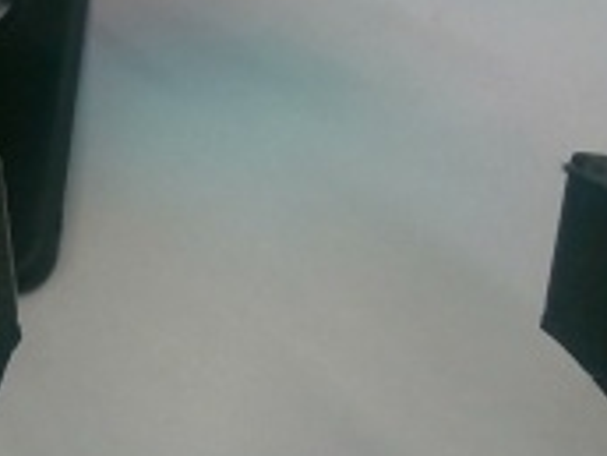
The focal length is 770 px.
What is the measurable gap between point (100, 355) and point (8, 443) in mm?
35

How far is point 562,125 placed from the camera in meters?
0.224

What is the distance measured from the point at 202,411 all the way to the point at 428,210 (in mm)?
83

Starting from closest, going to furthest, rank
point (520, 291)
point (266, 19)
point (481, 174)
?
point (520, 291) → point (481, 174) → point (266, 19)

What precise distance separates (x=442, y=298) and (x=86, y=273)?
0.351 feet

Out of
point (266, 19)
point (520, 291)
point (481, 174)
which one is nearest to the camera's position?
point (520, 291)

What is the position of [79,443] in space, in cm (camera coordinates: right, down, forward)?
(-6.1, 5.8, 20.3)

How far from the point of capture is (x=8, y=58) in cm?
27.9

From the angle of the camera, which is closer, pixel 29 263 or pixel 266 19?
pixel 29 263

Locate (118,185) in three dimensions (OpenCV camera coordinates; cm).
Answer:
(-6.2, -1.4, 24.9)

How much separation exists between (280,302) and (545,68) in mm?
106

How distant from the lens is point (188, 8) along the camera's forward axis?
287 millimetres

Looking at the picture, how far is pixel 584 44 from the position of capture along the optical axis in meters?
0.238

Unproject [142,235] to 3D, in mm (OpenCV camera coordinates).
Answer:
(-50, 2, 236)

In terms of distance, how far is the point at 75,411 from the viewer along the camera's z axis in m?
0.209

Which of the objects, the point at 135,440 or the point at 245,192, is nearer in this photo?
the point at 135,440

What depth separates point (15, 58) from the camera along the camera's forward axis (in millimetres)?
279

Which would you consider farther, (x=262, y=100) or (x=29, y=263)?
(x=262, y=100)

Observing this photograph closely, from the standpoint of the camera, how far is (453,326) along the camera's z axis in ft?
0.652

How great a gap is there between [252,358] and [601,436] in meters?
0.085

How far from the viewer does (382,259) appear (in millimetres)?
213

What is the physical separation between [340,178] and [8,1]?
167 millimetres

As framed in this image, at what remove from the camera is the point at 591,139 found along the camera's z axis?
8.63 inches
